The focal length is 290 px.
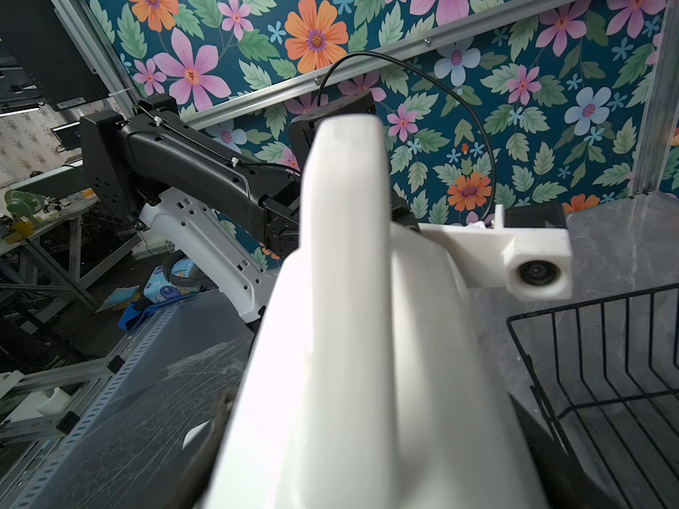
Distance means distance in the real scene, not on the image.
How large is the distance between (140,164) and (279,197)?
164 millimetres

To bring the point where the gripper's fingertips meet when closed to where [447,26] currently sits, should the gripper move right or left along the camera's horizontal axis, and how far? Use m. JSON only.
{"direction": "right", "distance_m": 0.184}

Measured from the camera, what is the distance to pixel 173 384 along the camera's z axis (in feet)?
1.973

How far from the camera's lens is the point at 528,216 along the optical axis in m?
0.152

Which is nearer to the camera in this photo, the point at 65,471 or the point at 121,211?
the point at 121,211

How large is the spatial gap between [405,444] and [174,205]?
1.315ft

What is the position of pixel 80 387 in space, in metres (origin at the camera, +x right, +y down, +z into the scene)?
(-0.565, 0.275, 0.704)

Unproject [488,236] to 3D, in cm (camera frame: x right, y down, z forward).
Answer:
(8.5, -1.0, 15.4)

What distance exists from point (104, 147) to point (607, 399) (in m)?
0.619

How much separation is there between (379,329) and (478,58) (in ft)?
2.104

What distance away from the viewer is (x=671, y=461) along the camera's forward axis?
25.6 centimetres

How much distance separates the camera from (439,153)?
2.031ft

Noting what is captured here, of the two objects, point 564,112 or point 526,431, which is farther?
point 564,112

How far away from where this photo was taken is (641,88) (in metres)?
0.501

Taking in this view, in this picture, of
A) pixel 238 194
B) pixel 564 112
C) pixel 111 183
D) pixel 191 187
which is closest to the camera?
pixel 238 194

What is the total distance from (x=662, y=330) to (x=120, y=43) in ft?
3.296

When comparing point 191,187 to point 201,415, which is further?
point 201,415

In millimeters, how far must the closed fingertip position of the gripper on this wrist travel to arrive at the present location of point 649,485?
369

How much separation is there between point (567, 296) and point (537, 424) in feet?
0.372

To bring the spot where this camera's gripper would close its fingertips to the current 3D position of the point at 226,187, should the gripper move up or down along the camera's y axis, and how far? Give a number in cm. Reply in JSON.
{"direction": "up", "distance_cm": 10.8}

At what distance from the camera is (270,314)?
3.57 inches

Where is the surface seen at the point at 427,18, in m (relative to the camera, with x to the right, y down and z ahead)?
(0.161, -0.405, 0.495)

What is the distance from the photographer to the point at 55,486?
0.522 m

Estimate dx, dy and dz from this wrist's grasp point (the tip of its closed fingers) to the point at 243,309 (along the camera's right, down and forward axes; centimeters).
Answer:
(-14.2, 2.5, 33.0)

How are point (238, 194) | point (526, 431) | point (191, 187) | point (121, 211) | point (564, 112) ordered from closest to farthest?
point (526, 431)
point (238, 194)
point (191, 187)
point (121, 211)
point (564, 112)

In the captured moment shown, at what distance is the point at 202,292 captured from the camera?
849 mm

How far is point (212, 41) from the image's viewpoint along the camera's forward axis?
1.832ft
